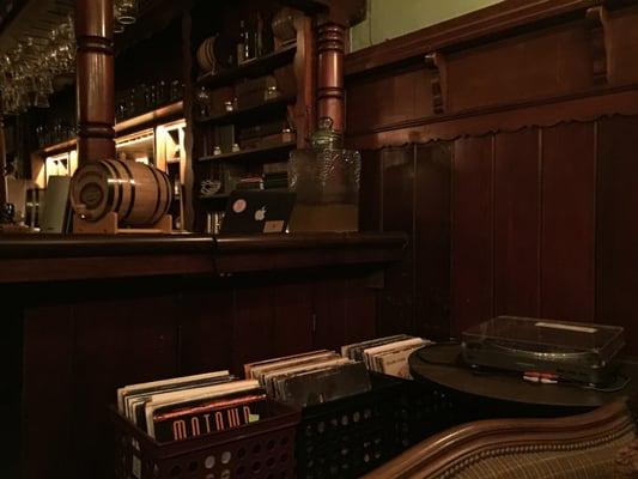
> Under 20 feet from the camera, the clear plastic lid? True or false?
true
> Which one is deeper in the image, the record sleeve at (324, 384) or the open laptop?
the open laptop
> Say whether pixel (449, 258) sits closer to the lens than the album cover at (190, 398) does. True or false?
false
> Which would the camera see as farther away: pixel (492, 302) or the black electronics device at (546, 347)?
pixel (492, 302)
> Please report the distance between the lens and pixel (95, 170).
8.4 feet
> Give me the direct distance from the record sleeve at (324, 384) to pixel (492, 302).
2.7 feet
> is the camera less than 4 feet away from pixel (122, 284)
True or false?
false
